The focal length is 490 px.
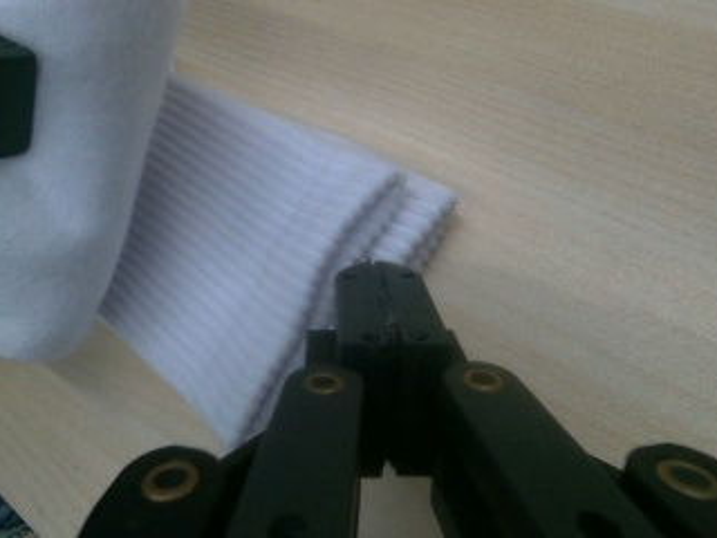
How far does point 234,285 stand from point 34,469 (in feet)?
0.29

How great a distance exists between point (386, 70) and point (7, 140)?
94 millimetres

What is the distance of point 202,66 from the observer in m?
0.15

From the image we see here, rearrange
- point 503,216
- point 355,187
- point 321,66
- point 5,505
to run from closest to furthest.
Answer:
1. point 355,187
2. point 503,216
3. point 321,66
4. point 5,505

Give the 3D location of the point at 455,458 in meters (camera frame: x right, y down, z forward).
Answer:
(0.013, 0.026, 0.067)

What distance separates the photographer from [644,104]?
0.12m

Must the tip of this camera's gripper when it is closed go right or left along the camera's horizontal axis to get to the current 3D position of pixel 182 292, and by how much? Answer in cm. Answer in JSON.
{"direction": "left", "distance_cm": 4.8}

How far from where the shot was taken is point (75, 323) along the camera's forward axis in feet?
0.35

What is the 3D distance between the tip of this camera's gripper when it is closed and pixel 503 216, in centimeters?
3.9

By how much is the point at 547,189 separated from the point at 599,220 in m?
0.01

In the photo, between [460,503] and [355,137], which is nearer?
[460,503]

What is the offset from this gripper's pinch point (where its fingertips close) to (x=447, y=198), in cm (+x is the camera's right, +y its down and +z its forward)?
(1.9, -2.3, 0.6)

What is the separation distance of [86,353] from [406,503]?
0.10 meters

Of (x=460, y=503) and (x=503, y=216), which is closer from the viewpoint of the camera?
(x=460, y=503)

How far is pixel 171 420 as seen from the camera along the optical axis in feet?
0.43

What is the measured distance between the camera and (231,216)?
0.12 m

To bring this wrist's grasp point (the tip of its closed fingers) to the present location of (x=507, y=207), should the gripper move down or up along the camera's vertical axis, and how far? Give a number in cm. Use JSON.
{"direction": "up", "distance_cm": 2.1}

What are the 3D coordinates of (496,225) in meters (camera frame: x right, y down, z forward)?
(0.033, -0.011, 0.120)

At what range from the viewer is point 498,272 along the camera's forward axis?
11.8cm

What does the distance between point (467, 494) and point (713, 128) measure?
10.1 centimetres

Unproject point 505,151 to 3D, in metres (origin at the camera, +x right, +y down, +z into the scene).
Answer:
(0.036, -0.029, 0.123)

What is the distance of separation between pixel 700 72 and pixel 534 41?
38 mm

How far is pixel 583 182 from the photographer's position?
0.384 ft

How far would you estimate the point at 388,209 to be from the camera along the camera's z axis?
0.326 feet

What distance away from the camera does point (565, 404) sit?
109mm

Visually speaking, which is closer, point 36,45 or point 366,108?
point 36,45

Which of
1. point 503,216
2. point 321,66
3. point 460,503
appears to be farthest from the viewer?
point 321,66
